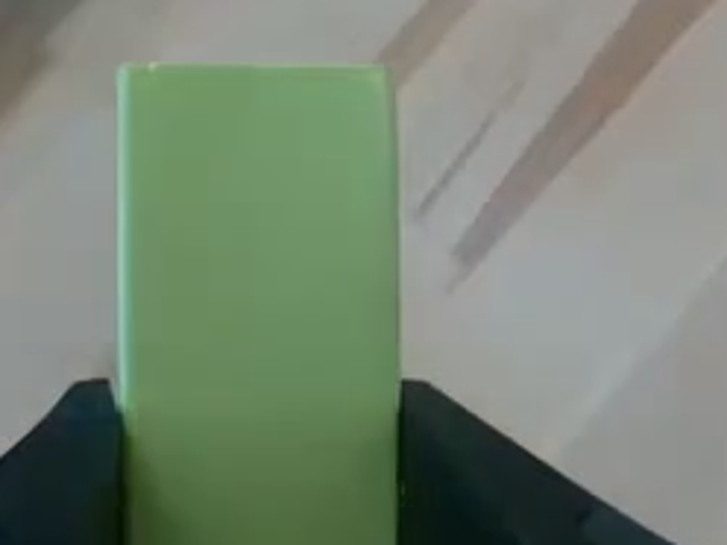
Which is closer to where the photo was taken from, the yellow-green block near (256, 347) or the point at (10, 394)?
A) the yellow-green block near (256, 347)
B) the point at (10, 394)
A
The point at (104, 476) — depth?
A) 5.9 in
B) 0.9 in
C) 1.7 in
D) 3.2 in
D
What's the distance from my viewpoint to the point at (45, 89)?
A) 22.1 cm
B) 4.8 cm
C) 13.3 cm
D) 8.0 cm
A
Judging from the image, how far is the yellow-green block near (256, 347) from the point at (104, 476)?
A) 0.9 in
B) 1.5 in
A
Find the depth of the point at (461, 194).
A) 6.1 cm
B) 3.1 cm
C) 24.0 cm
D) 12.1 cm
C
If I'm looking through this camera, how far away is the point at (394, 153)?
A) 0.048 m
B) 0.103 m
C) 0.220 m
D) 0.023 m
B
